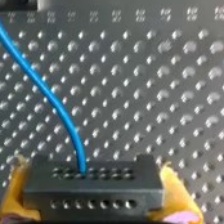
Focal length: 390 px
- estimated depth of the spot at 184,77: 32 cm
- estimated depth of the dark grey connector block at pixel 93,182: 11 cm
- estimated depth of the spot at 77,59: 34 cm
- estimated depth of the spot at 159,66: 32 cm
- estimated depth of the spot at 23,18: 35 cm
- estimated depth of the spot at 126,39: 32 cm
